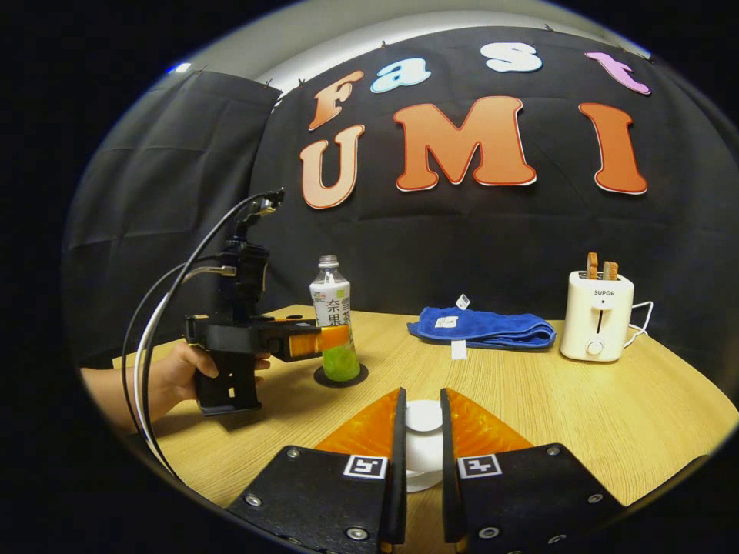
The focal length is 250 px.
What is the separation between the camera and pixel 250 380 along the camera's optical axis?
0.764 feet

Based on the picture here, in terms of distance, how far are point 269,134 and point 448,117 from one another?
0.975 meters

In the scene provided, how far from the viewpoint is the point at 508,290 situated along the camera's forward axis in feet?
1.704

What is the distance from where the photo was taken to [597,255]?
1.212 ft

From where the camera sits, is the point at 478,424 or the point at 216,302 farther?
the point at 216,302

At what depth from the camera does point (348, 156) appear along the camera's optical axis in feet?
2.311

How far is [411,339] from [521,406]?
0.305 metres

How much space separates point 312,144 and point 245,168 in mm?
462

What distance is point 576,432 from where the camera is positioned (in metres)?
0.135

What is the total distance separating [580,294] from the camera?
27.5 cm

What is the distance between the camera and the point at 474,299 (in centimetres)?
57.6

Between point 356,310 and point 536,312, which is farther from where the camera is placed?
point 356,310

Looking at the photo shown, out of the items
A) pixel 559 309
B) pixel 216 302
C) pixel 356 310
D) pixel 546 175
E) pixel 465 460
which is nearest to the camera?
pixel 465 460

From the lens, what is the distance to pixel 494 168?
47.2 cm

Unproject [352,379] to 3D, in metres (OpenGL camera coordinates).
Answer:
(-0.032, -0.179, -0.351)

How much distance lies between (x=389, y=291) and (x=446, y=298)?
167 millimetres

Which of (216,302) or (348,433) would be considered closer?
(348,433)

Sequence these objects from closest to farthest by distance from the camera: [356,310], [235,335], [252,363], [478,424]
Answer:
[478,424] → [235,335] → [252,363] → [356,310]

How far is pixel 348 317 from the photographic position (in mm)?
362

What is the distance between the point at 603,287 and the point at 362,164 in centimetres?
70.3

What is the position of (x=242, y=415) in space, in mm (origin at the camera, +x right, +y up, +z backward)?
(-187, -205, -249)

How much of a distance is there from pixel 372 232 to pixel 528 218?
41.7 centimetres

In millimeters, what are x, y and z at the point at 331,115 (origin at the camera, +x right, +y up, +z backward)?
(-190, 704, -750)
